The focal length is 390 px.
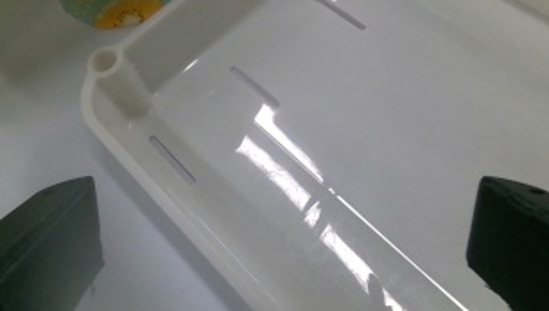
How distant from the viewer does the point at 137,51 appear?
177 mm

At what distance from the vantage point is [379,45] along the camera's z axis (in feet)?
0.676

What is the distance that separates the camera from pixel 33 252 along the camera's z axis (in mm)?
63

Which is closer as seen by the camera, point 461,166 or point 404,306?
point 404,306

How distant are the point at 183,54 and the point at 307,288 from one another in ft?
0.423

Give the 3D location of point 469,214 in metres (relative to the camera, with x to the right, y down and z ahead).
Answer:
(0.081, 0.025, 0.169)

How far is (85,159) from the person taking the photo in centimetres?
19.0

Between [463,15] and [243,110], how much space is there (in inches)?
4.93

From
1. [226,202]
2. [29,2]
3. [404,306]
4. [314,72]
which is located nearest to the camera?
[404,306]

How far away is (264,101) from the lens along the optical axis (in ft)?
0.643

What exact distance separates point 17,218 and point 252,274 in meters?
0.109

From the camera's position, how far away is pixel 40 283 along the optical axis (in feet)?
0.212

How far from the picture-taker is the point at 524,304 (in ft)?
0.261

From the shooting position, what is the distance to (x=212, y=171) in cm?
18.3

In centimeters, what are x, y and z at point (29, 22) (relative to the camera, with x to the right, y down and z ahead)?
(-15.1, -8.2, 23.1)

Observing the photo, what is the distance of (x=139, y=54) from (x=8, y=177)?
0.094 meters

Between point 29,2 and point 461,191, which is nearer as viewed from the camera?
point 461,191

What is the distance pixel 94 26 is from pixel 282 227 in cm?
16.4

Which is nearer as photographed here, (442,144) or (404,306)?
(404,306)

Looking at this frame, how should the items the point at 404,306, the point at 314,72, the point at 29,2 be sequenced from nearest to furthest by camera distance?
the point at 404,306
the point at 314,72
the point at 29,2

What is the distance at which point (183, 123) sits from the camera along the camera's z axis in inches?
7.62

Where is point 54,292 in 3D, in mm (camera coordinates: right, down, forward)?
(-41, 25, 69)
